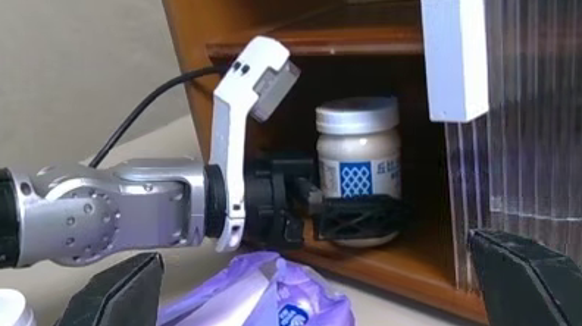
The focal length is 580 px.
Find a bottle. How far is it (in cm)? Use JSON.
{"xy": [359, 140], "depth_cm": 36.4}
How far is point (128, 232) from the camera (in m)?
0.34
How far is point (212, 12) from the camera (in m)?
0.43
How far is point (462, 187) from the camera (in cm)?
30.3
